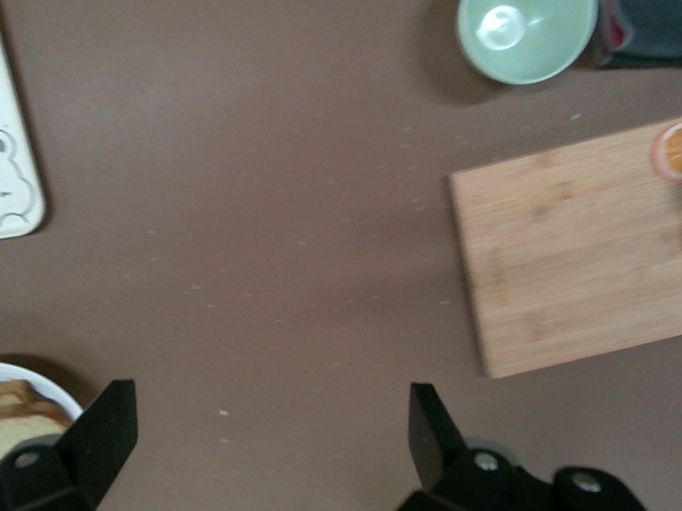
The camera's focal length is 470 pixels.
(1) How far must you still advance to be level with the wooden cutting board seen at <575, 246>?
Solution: 328 mm
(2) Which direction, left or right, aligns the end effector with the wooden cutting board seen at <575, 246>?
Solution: right
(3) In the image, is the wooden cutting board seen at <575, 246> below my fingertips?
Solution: no
